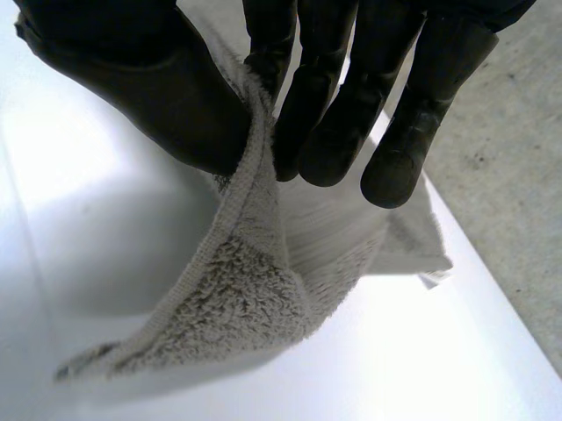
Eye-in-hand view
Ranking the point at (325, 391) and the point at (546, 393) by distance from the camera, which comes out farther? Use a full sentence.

In this photo, of the point at (325, 391) and the point at (546, 393), the more distant one is the point at (546, 393).

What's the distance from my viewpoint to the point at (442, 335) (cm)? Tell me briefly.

The scene depth at the point at (442, 335) is 29 cm.

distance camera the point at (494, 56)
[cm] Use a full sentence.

The point at (494, 56) lies at roughly 49 cm from the camera.

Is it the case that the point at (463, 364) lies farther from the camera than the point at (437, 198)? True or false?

false

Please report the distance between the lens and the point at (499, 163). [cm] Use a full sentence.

The estimated depth of the point at (499, 163) from the camera is 49 cm.

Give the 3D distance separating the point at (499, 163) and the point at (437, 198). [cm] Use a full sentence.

Between the point at (499, 163) and the point at (437, 198), the distance is 10 cm.

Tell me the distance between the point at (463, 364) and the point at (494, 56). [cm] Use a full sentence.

The point at (463, 364) and the point at (494, 56) are 43 cm apart.

